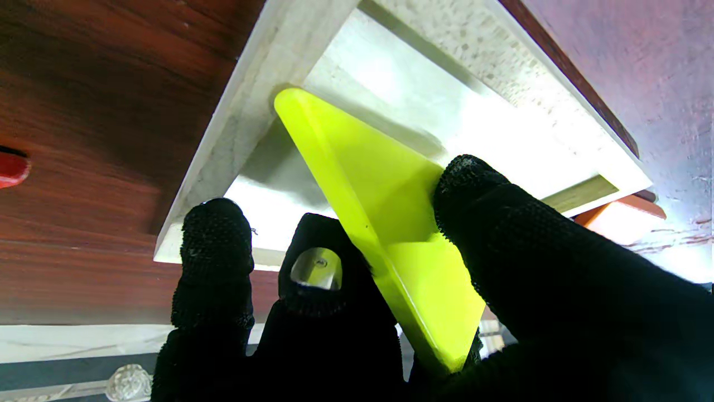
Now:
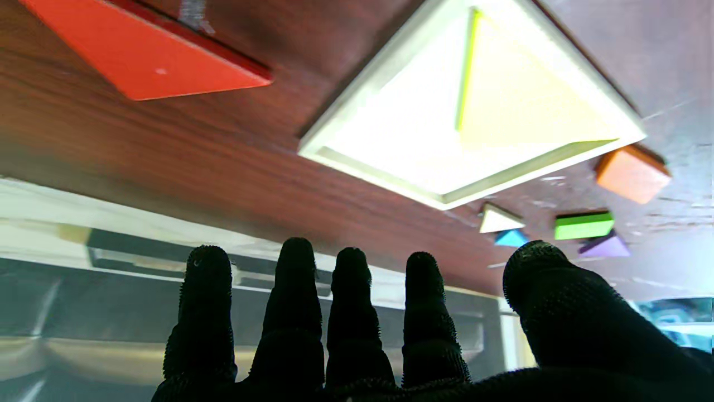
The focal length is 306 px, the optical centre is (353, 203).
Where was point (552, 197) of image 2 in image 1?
hidden
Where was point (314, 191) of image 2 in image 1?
hidden
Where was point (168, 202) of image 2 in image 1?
[20, 314]
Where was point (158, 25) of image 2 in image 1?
out of view
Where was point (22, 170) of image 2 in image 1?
out of view
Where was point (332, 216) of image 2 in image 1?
[256, 295]
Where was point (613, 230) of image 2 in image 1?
hidden
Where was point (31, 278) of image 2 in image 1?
out of view
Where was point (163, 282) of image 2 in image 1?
out of view
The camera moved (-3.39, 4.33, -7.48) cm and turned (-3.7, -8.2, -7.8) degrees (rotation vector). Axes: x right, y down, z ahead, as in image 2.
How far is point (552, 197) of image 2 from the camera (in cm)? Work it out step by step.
In image 1: hidden, so can't triangulate
Depth ≈ 28.8 cm
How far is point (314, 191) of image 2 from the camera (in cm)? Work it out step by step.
In image 1: hidden, so can't triangulate
Depth ≈ 32.2 cm
